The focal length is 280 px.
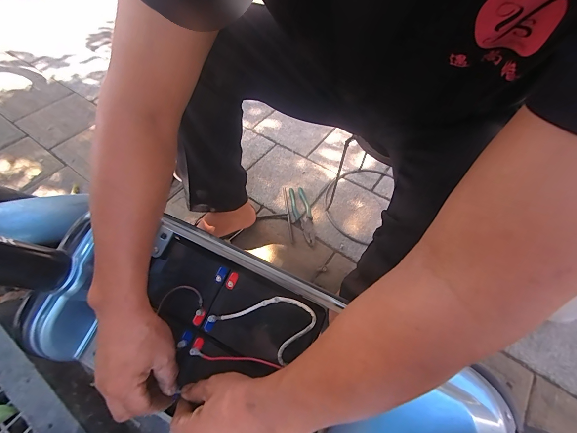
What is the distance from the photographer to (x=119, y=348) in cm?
31.5

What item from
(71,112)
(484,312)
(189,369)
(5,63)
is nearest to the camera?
(484,312)

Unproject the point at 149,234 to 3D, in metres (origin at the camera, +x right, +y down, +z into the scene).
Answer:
(-0.171, 0.022, 0.351)

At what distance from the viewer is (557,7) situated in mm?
153

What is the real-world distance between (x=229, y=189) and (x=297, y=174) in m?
0.32

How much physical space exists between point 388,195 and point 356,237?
185 mm

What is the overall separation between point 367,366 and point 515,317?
9.6cm

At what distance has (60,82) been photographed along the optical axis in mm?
1200

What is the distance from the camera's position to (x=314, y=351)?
25.3cm

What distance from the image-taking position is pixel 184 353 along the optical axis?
40.3 centimetres

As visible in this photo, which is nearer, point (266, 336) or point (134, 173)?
point (134, 173)

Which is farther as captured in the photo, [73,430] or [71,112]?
[71,112]

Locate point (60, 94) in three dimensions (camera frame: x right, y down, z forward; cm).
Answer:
(-92.7, -49.5, 115.5)

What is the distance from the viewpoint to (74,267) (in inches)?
14.35

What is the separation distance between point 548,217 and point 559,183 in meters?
0.02

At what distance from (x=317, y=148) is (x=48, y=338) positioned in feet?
2.83

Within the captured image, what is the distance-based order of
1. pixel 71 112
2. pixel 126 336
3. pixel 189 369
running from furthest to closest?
pixel 71 112 > pixel 189 369 > pixel 126 336

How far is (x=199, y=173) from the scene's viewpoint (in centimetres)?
63.0

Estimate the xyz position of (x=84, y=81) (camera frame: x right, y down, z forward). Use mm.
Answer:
(-859, -566, 1195)

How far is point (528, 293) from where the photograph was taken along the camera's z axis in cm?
14.9

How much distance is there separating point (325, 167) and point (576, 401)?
803 mm

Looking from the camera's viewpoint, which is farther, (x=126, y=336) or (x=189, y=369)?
(x=189, y=369)

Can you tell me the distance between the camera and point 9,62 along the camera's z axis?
126.5 centimetres
